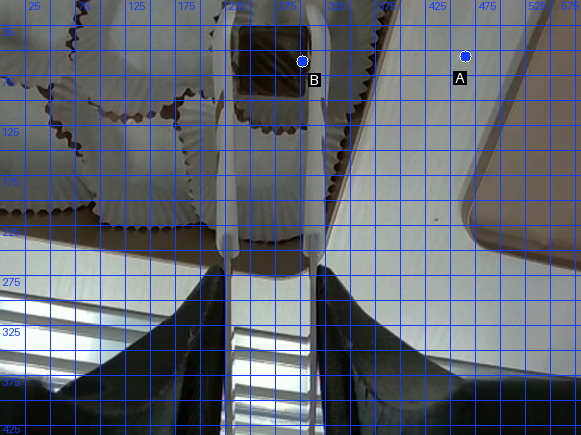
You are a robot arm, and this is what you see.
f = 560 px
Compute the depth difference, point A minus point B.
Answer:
7.3 centimetres, approximately.
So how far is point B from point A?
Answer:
Around 11.0 centimetres, point to point.
